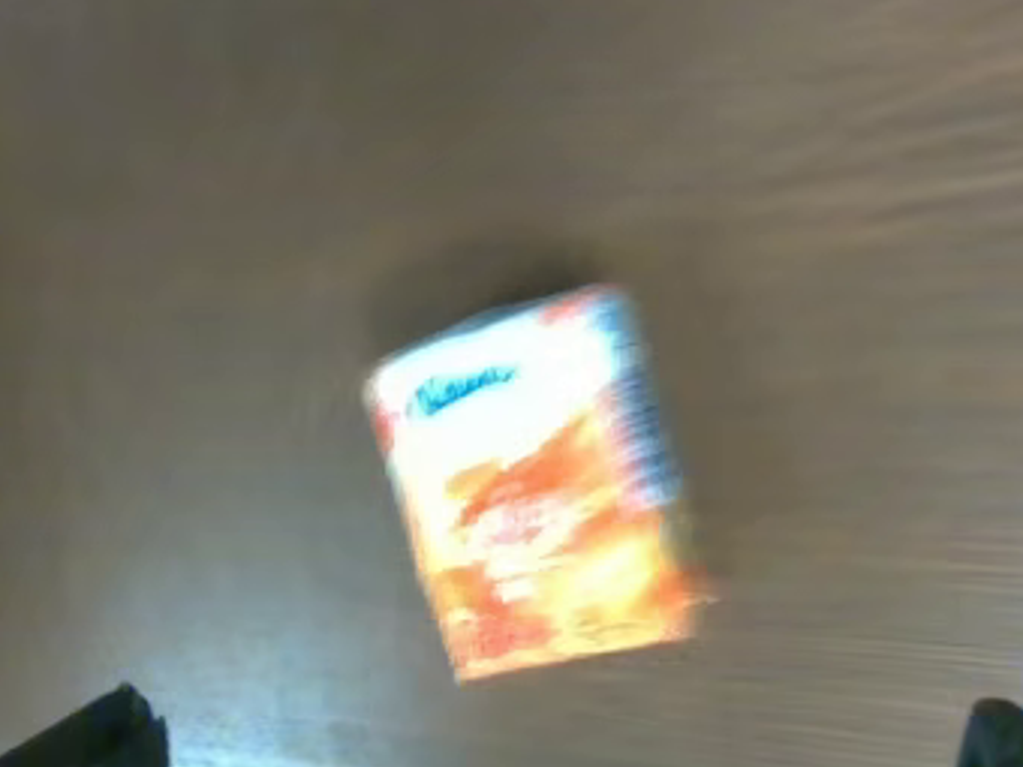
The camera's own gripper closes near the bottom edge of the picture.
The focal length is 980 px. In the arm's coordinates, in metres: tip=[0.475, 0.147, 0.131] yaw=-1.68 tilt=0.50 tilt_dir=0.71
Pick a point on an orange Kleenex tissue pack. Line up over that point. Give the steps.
Orange Kleenex tissue pack: at (513, 404)
Where the gripper would land: (783, 491)
Offset right in the picture ~ -0.057 m
Offset up in the picture ~ 0.020 m
Picture right, in the arm's axes = (cos(yaw), sin(yaw)) = (cos(-1.68), sin(-1.68)) = (-0.109, -0.994)
Picture up, in the arm's axes = (-sin(yaw), cos(yaw)) = (0.994, -0.109)
Move = offset right * picture right + offset up * picture up = -0.057 * (-0.109, -0.994) + 0.020 * (0.994, -0.109) = (0.026, 0.054) m
Goal = tip + move = (0.475, 0.147) + (0.026, 0.054) = (0.501, 0.201) m
Length of the move = sqrt(0.026**2 + 0.054**2) = 0.060 m
Lined up before the move (within 0.02 m)? 0.060 >= 0.02, so no
